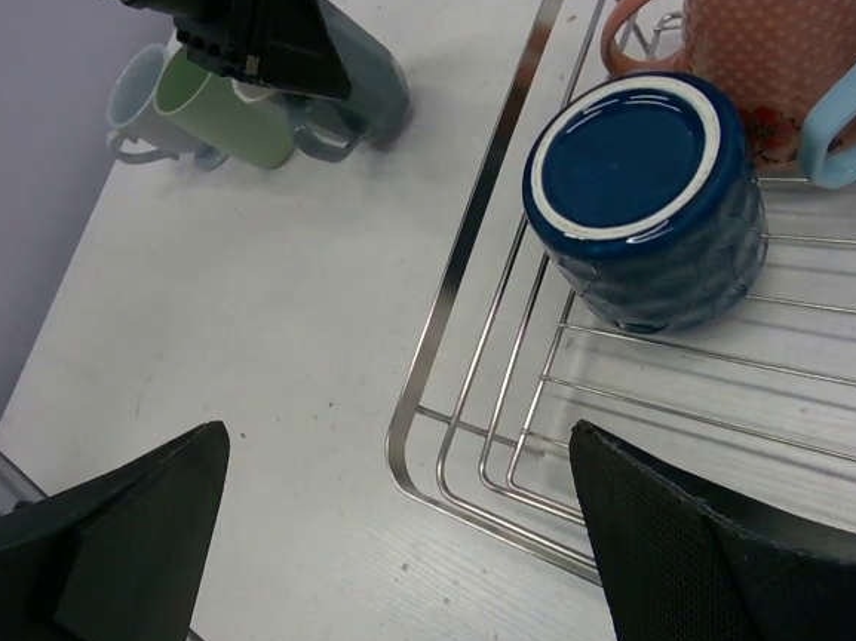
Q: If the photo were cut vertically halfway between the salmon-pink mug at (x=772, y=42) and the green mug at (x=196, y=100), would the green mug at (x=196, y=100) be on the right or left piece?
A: Left.
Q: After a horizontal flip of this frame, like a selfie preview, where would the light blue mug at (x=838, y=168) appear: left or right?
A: Left.
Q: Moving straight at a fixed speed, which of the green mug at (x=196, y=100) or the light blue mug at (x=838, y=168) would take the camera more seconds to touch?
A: The green mug.
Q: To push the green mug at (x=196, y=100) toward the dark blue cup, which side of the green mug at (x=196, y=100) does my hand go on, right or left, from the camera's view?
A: Left.
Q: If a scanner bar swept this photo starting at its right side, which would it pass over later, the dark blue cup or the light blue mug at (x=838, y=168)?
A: The dark blue cup.
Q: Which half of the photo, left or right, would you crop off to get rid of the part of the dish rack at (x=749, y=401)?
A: Right.
